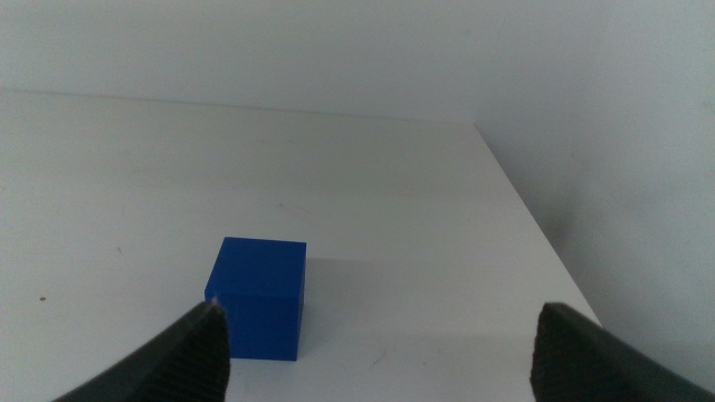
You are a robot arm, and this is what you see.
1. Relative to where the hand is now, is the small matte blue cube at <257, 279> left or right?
left
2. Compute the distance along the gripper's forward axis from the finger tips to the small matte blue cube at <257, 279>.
5.7 inches
